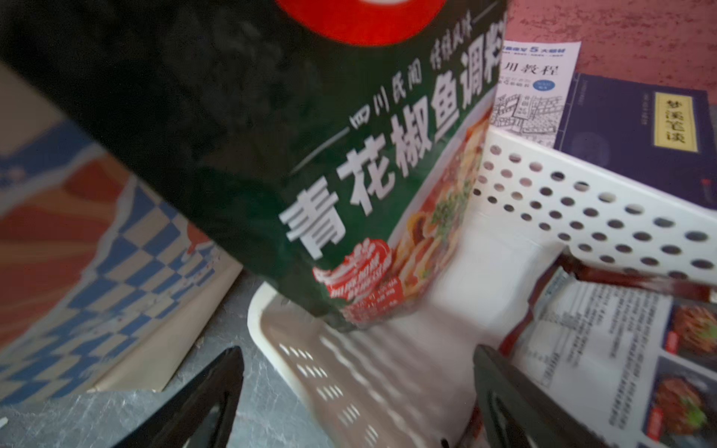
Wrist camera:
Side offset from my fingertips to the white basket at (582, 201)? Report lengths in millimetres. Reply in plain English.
The lateral move that lines the hand up with the white basket at (582, 201) is 169 millimetres to the right.
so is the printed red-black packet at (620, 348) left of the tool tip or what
no
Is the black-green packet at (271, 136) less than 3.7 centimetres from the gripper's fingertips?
no
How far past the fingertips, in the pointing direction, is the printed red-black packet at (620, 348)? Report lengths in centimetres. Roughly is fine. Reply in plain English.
Along where the gripper points, the separation between its tips and the printed red-black packet at (620, 348) is 4 centimetres.
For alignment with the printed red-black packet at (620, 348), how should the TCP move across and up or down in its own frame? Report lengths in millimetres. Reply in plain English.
To line the gripper up with the printed red-black packet at (620, 348) in its own frame, it should move 152 millimetres to the right and 38 millimetres down.
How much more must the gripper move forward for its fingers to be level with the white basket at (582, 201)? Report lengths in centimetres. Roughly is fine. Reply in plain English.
The forward offset of the white basket at (582, 201) from the gripper's fingertips along the gripper's pointing direction is 11 centimetres.
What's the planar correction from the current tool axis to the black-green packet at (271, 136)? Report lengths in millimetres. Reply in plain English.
In the end effector's frame, pointing the fingers straight at the black-green packet at (271, 136) calls for a shift of 22 millimetres to the left and 77 millimetres up.
